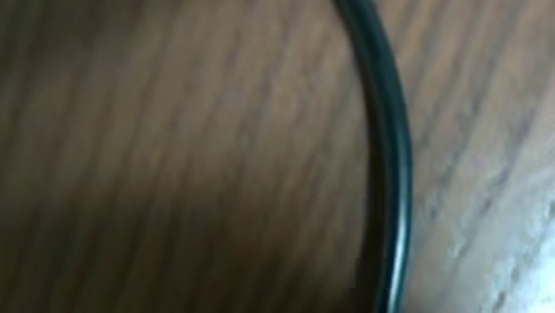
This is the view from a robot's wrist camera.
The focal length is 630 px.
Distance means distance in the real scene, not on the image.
The Euclidean distance from the point at column 496, row 200 to the point at column 156, row 137 measures fifty millimetres.
The direct distance between the point at column 308, row 143 and the point at column 175, row 85 works out to twenty-one millimetres.
The point at column 162, row 206 lies at a distance from the point at column 390, row 52 of about forty millimetres.
From where the picture was taken, the point at column 390, row 52 is about eighty-eight millimetres away.
In this image, the depth of the point at column 175, row 85 is roughly ninety-three millimetres.
Measured from the camera, the point at column 308, row 143 is ninety-one millimetres away.
